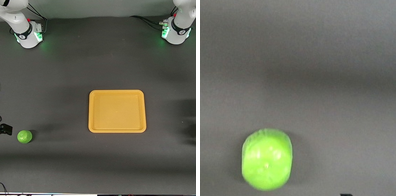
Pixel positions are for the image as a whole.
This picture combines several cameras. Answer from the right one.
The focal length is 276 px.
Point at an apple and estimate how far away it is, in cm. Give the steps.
Location: (266, 160)
Opposite edges: (266, 129), (266, 190)
Size in pixels = 190 - 129 = 61 px
Physical size ≈ 7.6 cm
Depth = focal length × physical size / size in pixels = 276 × 7.6 / 61 = 34.4 cm
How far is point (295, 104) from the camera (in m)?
0.39
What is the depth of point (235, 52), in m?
0.39
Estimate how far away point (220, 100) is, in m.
0.39
